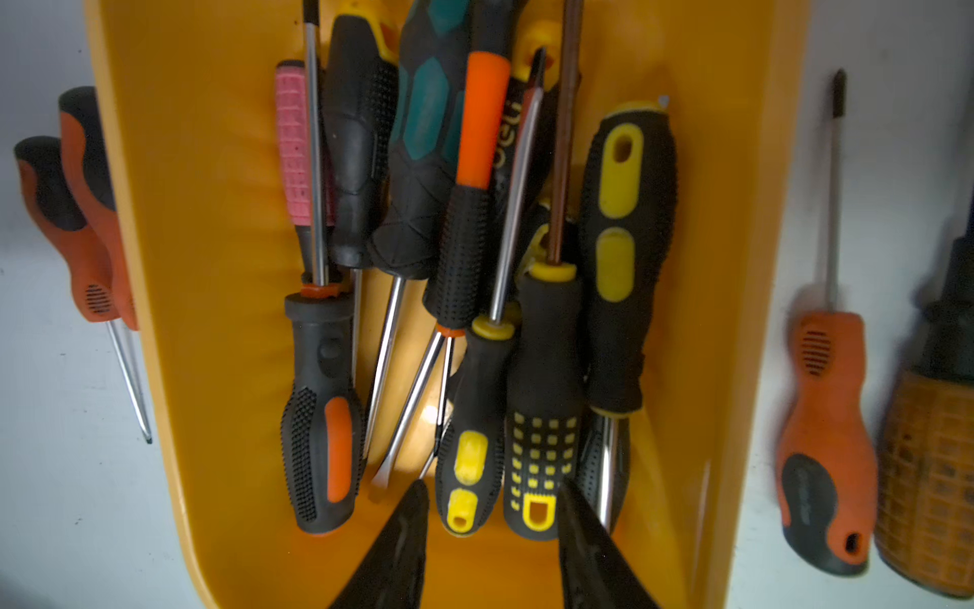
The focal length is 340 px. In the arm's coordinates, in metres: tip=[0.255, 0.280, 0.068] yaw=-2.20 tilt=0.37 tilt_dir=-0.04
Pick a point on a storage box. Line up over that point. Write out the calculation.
Storage box: pixel (201, 265)
Going straight down, the gripper lands at: (502, 453)
Offset right in the image ≈ -0.096 m
Offset up in the image ≈ 0.057 m
Image right, in the arm's axes = (cos(yaw), sin(yaw)) = (cos(-2.20), sin(-2.20)) = (-0.589, -0.808)
Image up, in the arm's axes = (-sin(yaw), cos(yaw)) = (0.808, -0.589)
Move = offset right * image right + offset up * image up = -0.096 * (-0.589, -0.808) + 0.057 * (0.808, -0.589) = (0.103, 0.044) m
New position = tip + move = (0.255, 0.280) + (0.103, 0.044) = (0.358, 0.324) m
Length of the move = sqrt(0.103^2 + 0.044^2) = 0.112 m
Lined up to begin with (within 0.02 m)? 0.112 >= 0.02, so no
